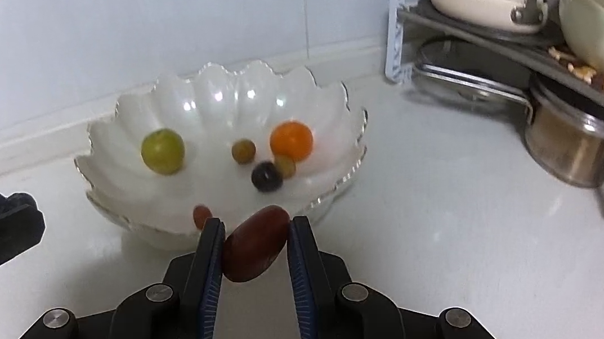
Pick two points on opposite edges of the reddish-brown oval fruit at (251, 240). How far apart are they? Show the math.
True size ≈ 1.7 cm
Edges: (237, 226), (273, 261)
Apparent size = sqrt((273 - 237)^2 + (261 - 226)^2) = 50 px
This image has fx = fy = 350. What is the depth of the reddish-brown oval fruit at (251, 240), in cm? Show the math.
Distance = focal length * true size / apparent size = 350 * 1.7 / 50 = 11.9 cm
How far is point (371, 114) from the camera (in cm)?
44.7
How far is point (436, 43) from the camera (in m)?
0.512
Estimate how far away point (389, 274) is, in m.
0.248
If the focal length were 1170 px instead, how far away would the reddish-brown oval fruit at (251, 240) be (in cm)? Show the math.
Distance = focal length * true size / apparent size = 1170 * 1.7 / 50 = 39.8 cm
